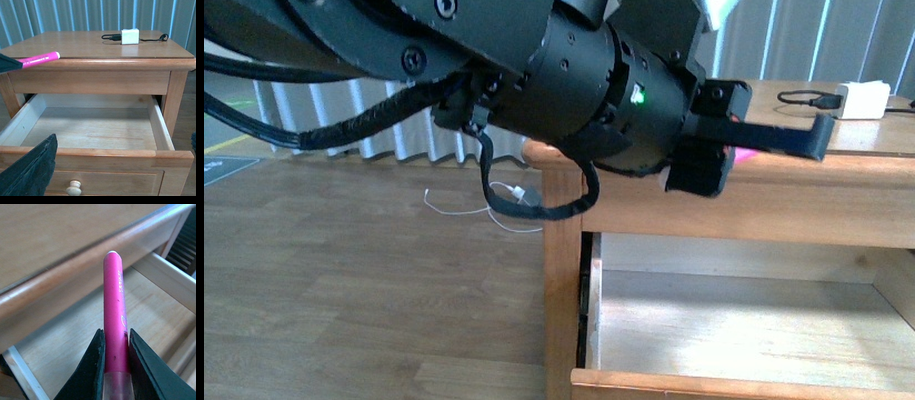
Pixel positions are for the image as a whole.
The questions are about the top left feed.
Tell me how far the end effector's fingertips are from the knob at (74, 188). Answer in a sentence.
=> Measured from the fingertips, the knob at (74, 188) is 21.8 cm away.
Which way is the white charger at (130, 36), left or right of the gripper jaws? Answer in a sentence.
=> In the photo, the white charger at (130, 36) is found to the right of the gripper.
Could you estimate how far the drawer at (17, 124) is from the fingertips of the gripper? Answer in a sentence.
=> Right now, the drawer at (17, 124) is 37.0 cm from the gripper tips.
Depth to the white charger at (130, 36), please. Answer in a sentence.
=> The white charger at (130, 36) appears at a camera distance of 45.0 cm.
